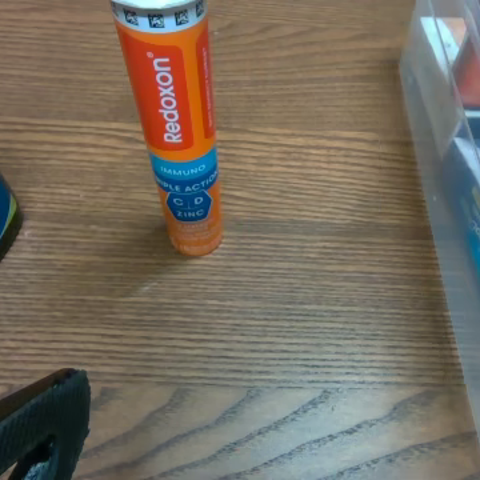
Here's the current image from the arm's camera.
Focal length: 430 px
Operator: Robot self-check: advance 4 inches in gripper direction; still short of the orange Redoxon tube at pixel x=162, y=26? Write 1 for yes and 0 for no.
Robot: 0
Operator: Left or right: where is the orange Redoxon tube at pixel x=162, y=26 relative to the jaws?
Robot: left
Operator: Based on the hand-eye camera, up or down to aim at the orange Redoxon tube at pixel x=162, y=26?
Robot: up
